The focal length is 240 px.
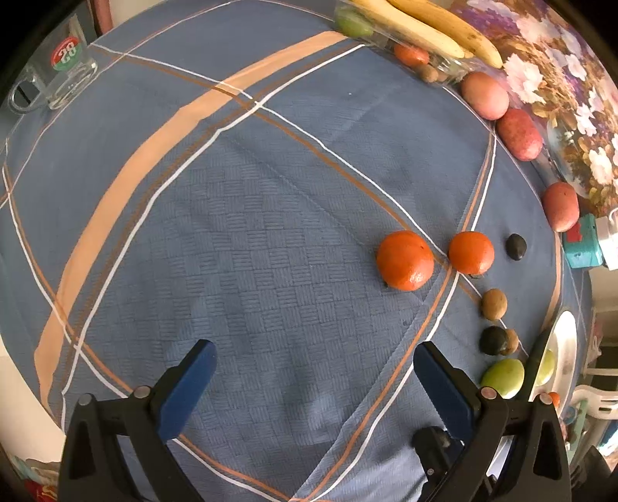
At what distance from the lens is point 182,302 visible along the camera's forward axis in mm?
116

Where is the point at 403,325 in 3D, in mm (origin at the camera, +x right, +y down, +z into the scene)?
(59, 36, 144)

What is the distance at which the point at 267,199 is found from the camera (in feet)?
0.44

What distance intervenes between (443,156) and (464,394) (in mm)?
193

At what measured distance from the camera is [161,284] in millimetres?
114

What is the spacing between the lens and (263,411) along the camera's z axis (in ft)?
0.39

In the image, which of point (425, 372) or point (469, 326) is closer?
point (425, 372)

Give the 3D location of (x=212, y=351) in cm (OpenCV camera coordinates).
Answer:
(-4.5, 3.6, 9.5)

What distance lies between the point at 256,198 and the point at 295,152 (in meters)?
0.04

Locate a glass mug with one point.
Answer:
(58, 73)

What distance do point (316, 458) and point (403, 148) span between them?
23.5 centimetres

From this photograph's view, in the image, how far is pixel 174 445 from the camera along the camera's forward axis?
10.0cm

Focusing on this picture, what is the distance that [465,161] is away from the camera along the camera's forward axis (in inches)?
7.01

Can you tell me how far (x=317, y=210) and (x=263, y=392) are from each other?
0.11 metres

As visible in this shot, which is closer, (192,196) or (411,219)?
(192,196)

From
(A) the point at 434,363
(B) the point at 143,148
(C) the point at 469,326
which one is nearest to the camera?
(A) the point at 434,363

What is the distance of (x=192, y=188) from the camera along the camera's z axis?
12.4 cm

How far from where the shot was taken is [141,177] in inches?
4.59
